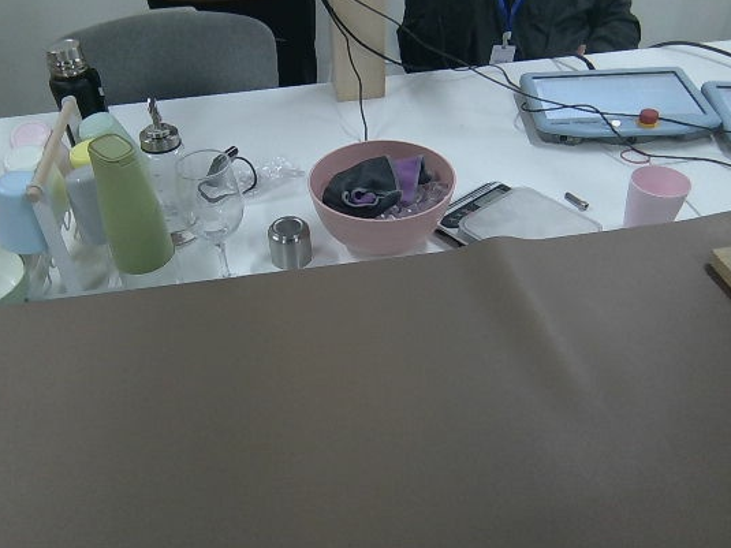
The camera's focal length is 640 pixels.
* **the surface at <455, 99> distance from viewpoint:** 1228 mm.
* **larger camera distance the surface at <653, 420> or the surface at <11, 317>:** The surface at <11, 317>.
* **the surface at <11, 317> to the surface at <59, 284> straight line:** 169 mm.
